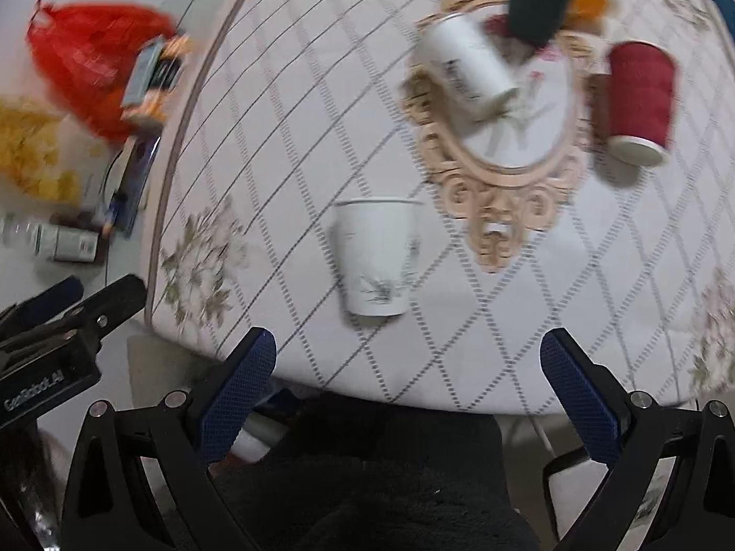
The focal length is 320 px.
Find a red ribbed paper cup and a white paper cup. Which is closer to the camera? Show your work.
Red ribbed paper cup: pixel (642, 81), depth ≈ 20.4 cm
White paper cup: pixel (378, 243), depth ≈ 23.4 cm
Depths: 20.4 < 23.4
Answer: red ribbed paper cup
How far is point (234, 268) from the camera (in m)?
0.31
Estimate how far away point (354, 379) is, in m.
0.28
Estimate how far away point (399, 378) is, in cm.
28.0
